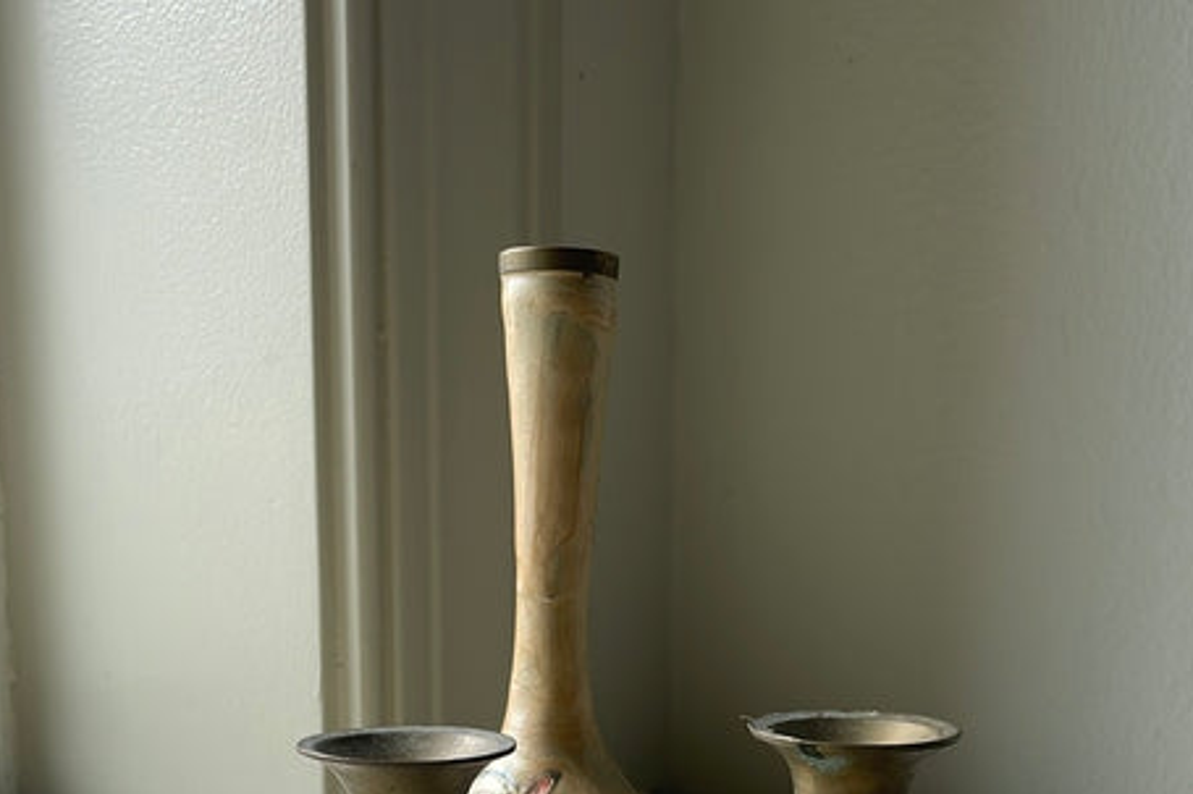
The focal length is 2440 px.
**Question:** What's the depth to the bud vase at (562,787) (inches)? Leave out the unit.
**Answer:** 22.2

**Question:** Along the viewing direction, how far away is the vase neck at (554,491) (inches)? Leave out the unit.
**Answer:** 22.1

**Question:** Would you say the brass rim at (559,260) or the surface at (1002,132) is farther from the camera?
**Answer:** surface at (1002,132)

**Question:** depth of the surface at (987,43)
[inches] Leave out the unit.
**Answer:** 28.0

**Question:** Could you check if the surface at (56,632) is closer to the camera than 10 inches? Answer yes or no.
**Answer:** no

